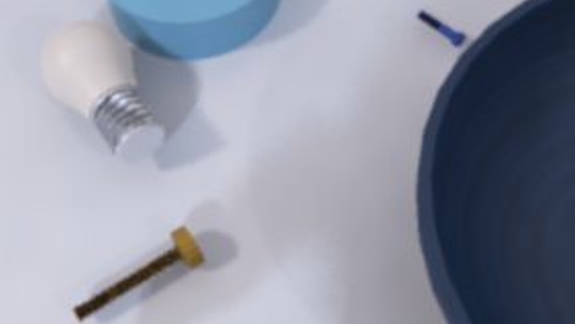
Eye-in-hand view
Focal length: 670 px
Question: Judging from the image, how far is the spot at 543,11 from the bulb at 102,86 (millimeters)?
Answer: 120 millimetres

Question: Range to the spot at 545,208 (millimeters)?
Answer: It's roughly 195 millimetres from the lens.

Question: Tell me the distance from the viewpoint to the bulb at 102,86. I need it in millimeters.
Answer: The depth is 191 millimetres.

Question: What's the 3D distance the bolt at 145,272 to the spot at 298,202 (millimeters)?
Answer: Best guess: 50 millimetres.

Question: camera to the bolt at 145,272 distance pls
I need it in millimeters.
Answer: Its depth is about 180 millimetres.

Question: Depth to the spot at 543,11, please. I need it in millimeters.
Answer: The camera is 185 millimetres from the spot at 543,11.

